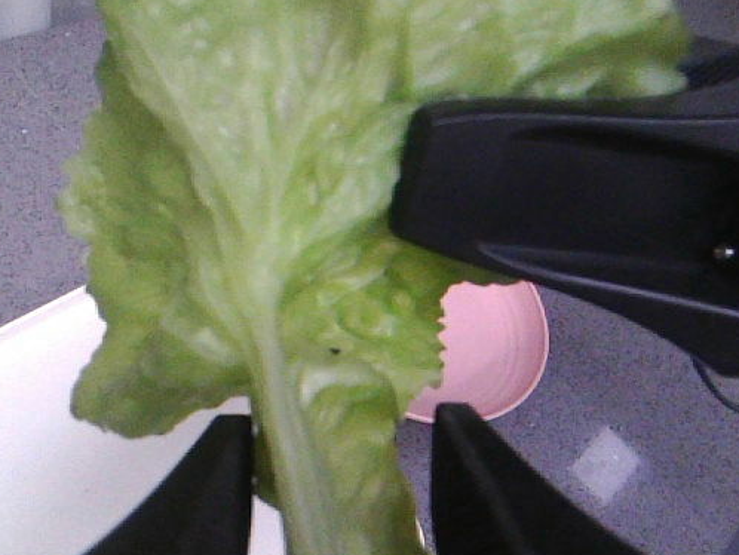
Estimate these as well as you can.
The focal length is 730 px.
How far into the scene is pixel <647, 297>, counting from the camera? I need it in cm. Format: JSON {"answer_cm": 12.3}
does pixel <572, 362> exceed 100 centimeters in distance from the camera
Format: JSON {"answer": false}
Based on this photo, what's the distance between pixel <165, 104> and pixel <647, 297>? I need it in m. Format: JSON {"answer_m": 0.082}
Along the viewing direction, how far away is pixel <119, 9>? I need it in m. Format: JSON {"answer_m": 0.104}
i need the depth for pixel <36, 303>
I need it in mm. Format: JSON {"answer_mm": 455}
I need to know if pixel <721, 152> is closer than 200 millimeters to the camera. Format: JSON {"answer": true}
